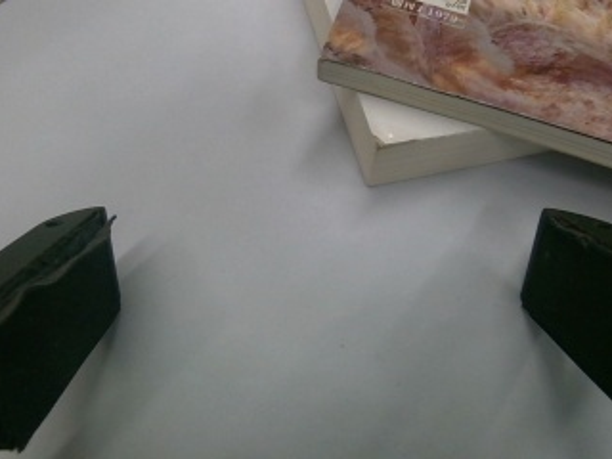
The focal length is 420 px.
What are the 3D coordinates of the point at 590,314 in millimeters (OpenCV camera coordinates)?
(49, 15, 72)

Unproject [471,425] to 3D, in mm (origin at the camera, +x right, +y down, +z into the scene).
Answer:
(35, 41, 87)

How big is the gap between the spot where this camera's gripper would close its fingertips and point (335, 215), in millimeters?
9

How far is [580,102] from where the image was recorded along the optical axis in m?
0.090

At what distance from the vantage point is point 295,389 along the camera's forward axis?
0.089 metres

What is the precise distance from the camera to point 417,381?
0.090m

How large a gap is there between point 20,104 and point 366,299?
4.31 inches

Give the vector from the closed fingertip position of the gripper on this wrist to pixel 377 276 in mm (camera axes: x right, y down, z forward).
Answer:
(10, 9, -13)

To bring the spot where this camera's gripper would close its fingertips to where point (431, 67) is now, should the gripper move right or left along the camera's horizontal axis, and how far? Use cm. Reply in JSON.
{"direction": "right", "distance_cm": 2.1}

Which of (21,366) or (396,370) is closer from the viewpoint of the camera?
(21,366)

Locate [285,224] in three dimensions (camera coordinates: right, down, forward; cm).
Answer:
(-0.5, -0.1, 10.3)

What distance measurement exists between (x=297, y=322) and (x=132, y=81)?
8.4 centimetres

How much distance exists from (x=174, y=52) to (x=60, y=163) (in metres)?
0.047

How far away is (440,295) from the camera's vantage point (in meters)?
0.098

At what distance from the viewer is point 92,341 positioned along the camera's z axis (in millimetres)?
75

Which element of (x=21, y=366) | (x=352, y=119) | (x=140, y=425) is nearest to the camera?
(x=21, y=366)

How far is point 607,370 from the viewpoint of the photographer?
0.228ft

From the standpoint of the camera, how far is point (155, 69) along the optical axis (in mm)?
120

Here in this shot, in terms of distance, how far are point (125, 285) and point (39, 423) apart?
38 millimetres

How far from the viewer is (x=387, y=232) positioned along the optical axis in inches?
4.05

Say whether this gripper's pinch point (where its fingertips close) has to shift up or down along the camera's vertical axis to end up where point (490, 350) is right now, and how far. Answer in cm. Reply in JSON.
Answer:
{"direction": "down", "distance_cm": 2.5}

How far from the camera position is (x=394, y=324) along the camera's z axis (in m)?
0.095

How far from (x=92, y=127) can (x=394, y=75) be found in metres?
0.081

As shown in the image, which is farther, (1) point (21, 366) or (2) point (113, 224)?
(2) point (113, 224)

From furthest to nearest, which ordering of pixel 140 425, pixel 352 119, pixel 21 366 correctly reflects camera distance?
1. pixel 352 119
2. pixel 140 425
3. pixel 21 366

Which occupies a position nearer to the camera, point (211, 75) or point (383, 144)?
point (383, 144)

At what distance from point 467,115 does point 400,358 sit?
5.6 centimetres
